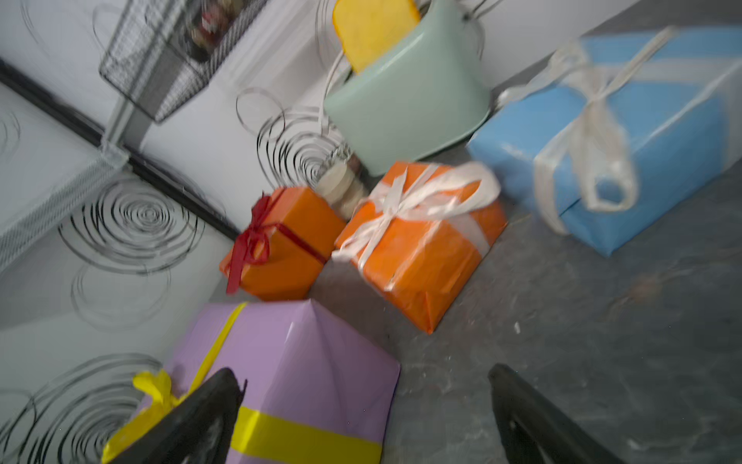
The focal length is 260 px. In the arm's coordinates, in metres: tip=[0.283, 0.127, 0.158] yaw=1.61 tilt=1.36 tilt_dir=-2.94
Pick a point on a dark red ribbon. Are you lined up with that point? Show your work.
Dark red ribbon: pixel (253, 236)
Where the gripper would land if it went straight down: (503, 456)
Error right in the picture ~ -0.254 m
Error up in the picture ~ 0.269 m
Picture right, in the arm's axes = (cos(yaw), sin(yaw)) = (cos(1.61), sin(1.61)) = (-0.039, 0.999)
Picture up, in the arm's axes = (-sin(yaw), cos(yaw)) = (-0.999, -0.039)
Move = error right * picture right + error up * picture up = -0.254 * (-0.039, 0.999) + 0.269 * (-0.999, -0.039) = (-0.259, -0.264) m
Goal = tip + move = (0.283, 0.127) + (-0.259, -0.264) = (0.024, -0.137) m
Distance to move = sqrt((-0.259)**2 + (-0.264)**2) = 0.370 m
Lined up (within 0.02 m)? 0.370 >= 0.02, so no
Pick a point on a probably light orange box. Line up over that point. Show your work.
Probably light orange box: pixel (279, 279)
Where the gripper would land if it went straight down: (503, 456)
Error right in the picture ~ -0.243 m
Error up in the picture ~ 0.221 m
Picture right, in the arm's axes = (cos(yaw), sin(yaw)) = (cos(1.61), sin(1.61)) = (-0.039, 0.999)
Picture up, in the arm's axes = (-sin(yaw), cos(yaw)) = (-0.999, -0.039)
Move = error right * picture right + error up * picture up = -0.243 * (-0.039, 0.999) + 0.221 * (-0.999, -0.039) = (-0.211, -0.251) m
Goal = tip + move = (0.283, 0.127) + (-0.211, -0.251) = (0.072, -0.124) m
Distance to move = sqrt((-0.211)**2 + (-0.251)**2) = 0.328 m
Lined up before moving (within 0.02 m)? 0.328 >= 0.02, so no
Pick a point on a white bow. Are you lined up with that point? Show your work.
White bow: pixel (421, 203)
Where the gripper would land if it went straight down: (503, 456)
Error right in the picture ~ 0.015 m (as if seen from straight overhead; perspective puts the point's pixel left of the landing spot)
Error up in the picture ~ 0.163 m
Picture right, in the arm's axes = (cos(yaw), sin(yaw)) = (cos(1.61), sin(1.61)) = (-0.039, 0.999)
Picture up, in the arm's axes = (-sin(yaw), cos(yaw)) = (-0.999, -0.039)
Move = error right * picture right + error up * picture up = 0.015 * (-0.039, 0.999) + 0.163 * (-0.999, -0.039) = (-0.163, 0.009) m
Goal = tip + move = (0.283, 0.127) + (-0.163, 0.009) = (0.120, 0.136) m
Distance to move = sqrt((-0.163)**2 + 0.009**2) = 0.163 m
Lined up (within 0.02 m)? 0.163 >= 0.02, so no
